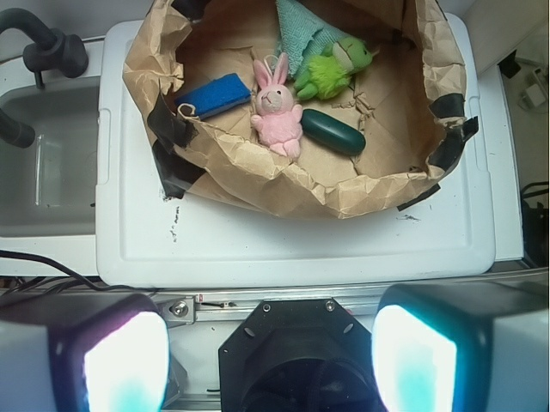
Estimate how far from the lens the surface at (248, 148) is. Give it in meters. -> 0.176
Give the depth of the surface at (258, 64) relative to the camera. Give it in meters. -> 0.267
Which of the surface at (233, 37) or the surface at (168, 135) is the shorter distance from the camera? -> surface at (168, 135)
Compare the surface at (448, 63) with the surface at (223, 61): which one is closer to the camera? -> surface at (448, 63)
